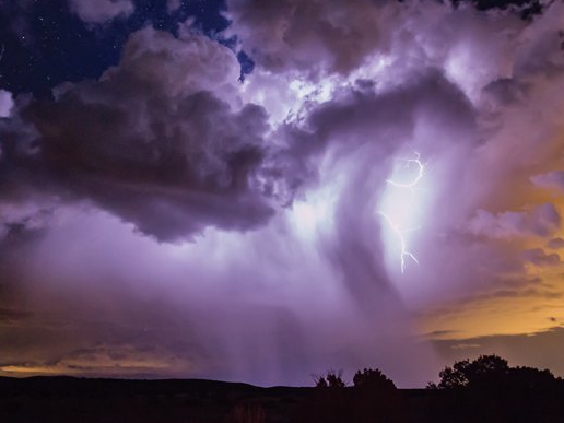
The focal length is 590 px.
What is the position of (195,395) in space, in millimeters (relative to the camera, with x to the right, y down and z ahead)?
(-7399, 15550, 49023)

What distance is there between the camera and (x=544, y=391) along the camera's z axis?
23.9 m

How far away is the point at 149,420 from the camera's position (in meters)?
24.8

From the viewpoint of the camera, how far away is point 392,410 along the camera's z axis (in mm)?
20827

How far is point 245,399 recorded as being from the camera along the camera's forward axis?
138 feet

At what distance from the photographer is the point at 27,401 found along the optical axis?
107ft

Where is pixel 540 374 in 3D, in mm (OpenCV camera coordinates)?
(10709, 6816, 25215)

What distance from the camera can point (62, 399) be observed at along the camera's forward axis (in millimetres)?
34884

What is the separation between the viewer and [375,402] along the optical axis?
68.9 feet

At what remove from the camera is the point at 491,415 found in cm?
2333

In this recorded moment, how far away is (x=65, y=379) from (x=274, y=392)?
91.5 feet

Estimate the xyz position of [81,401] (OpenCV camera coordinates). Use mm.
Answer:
(-12087, 11461, 34414)

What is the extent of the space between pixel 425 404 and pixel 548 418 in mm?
7287

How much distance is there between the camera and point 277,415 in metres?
30.2
